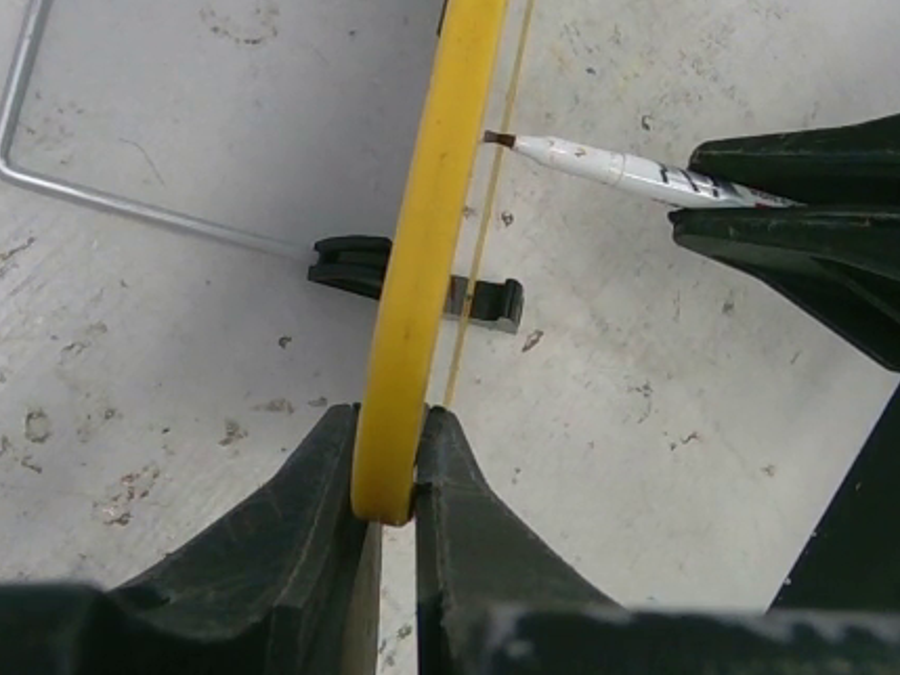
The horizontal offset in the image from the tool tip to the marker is 2.8 inches to the right.
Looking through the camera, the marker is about 9.3 inches away.
